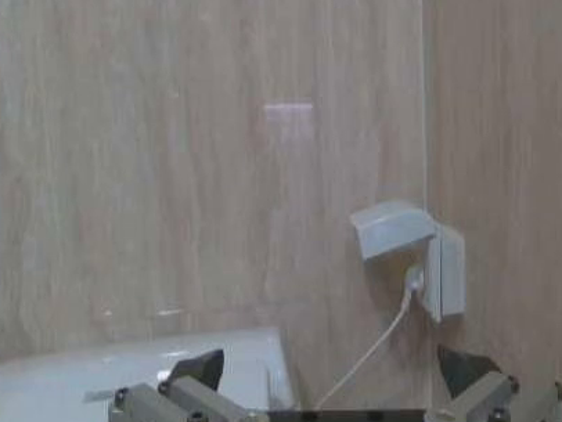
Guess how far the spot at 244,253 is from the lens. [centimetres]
Looks like 73.7 cm.
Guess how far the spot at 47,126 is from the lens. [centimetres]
Maybe 72.9 cm.
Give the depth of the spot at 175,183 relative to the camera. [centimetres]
The camera is 73.5 cm from the spot at 175,183.
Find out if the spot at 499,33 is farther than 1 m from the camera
no
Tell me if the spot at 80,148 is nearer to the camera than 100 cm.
yes
